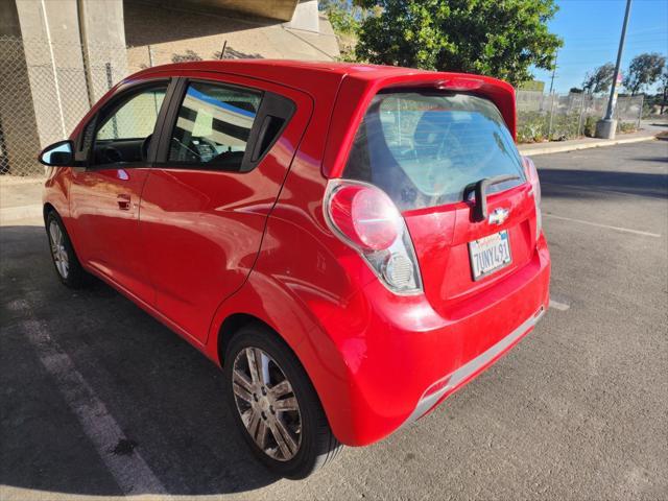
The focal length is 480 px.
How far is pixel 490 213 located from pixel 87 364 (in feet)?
8.26

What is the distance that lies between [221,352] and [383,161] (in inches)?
47.4

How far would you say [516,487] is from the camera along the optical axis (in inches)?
82.6

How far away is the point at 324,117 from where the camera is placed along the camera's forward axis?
1.83 metres

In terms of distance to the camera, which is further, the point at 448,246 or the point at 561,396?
the point at 561,396

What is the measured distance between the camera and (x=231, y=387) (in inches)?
89.2

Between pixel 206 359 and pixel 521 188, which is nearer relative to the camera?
pixel 521 188

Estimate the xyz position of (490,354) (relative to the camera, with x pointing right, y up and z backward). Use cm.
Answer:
(68, -46, -211)

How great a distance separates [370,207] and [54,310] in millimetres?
3060

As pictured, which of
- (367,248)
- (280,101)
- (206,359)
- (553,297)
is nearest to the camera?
(367,248)

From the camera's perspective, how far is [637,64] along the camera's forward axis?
79.2 meters

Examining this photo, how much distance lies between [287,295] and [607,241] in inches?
209

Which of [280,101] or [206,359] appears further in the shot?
[206,359]

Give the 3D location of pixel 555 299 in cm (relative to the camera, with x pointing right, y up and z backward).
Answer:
(188, -41, -408)

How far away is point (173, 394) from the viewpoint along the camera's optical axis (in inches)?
106

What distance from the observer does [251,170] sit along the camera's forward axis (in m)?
2.02

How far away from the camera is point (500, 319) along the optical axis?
2.11m

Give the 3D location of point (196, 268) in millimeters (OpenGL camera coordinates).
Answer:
(-653, -87, -2293)

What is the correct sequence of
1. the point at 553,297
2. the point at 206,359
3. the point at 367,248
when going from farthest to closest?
the point at 553,297 → the point at 206,359 → the point at 367,248

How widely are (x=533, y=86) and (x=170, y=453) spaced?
151ft

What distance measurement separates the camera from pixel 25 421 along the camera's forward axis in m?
2.45

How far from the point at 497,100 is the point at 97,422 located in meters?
2.71

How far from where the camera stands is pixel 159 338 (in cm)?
328
